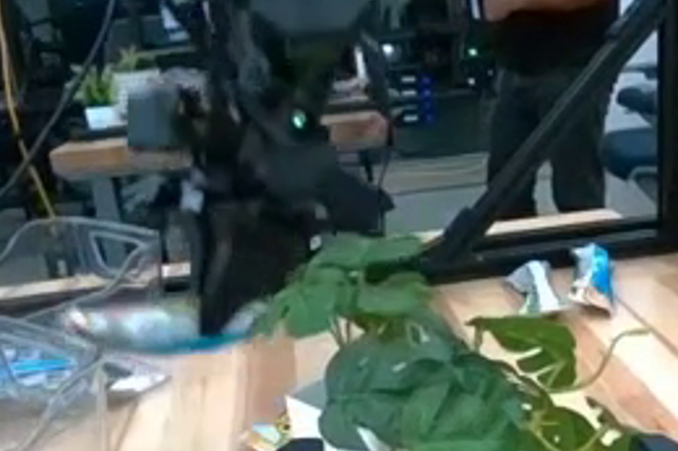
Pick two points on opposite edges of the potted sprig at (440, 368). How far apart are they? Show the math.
Physical size ≈ 13.8 cm
Opposite edges: (290, 407), (573, 335)
Size in the image = √((573 - 290)² + (407 - 335)²) = 292 px
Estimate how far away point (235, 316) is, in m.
0.49
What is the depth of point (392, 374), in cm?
34.3
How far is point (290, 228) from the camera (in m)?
0.48
